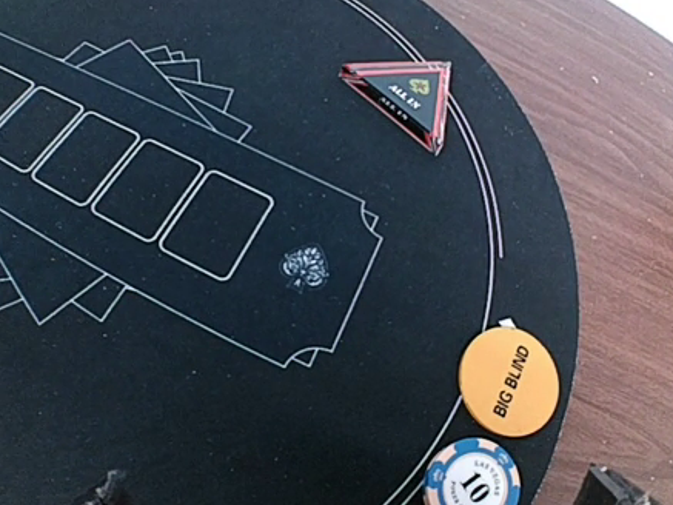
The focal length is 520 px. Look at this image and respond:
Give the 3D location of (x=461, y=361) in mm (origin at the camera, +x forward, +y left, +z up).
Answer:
(212, -52, -46)

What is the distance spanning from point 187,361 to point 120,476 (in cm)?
5.0

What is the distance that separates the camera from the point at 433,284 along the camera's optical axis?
8.94 inches

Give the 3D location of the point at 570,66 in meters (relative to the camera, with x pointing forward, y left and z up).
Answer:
(0.343, -0.172, 0.136)

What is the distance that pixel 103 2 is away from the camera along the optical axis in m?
0.265

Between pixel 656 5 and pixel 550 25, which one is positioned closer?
pixel 550 25

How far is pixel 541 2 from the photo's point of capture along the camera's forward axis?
381mm

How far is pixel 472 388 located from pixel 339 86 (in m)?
0.168

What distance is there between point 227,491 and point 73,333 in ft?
0.271

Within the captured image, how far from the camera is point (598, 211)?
27.7 cm

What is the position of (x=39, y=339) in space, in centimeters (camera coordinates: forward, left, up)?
(17.7, 11.4, -3.4)

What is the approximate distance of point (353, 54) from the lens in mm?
286

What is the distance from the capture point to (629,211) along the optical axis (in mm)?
285

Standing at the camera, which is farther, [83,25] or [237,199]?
[83,25]

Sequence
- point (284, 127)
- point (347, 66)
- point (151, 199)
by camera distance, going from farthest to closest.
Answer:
point (347, 66)
point (284, 127)
point (151, 199)

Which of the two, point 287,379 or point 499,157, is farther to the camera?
point 499,157

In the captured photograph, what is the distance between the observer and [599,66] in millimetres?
354

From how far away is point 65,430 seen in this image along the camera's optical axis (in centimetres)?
16.5

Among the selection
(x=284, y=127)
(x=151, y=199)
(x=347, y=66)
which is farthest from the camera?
(x=347, y=66)

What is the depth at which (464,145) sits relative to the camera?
27.2 centimetres

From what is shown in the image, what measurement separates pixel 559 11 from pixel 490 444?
36.2 cm

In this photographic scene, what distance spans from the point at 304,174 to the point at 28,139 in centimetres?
13.5

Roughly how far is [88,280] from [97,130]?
77 mm
